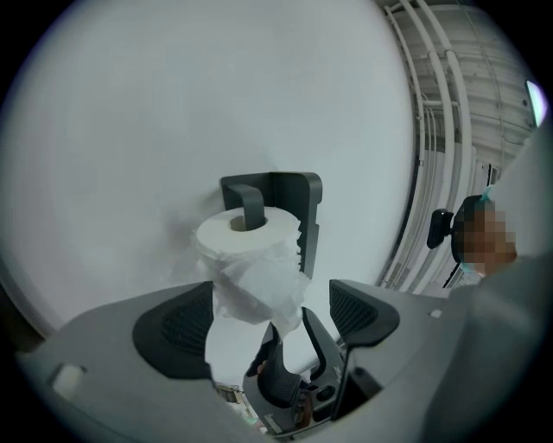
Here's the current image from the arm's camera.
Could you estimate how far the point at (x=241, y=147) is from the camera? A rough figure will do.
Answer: 0.18 meters
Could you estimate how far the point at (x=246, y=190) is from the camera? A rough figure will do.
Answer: 0.13 meters
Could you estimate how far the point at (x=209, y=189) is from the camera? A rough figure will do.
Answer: 0.18 meters
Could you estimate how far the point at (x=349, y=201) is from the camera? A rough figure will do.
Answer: 0.37 meters
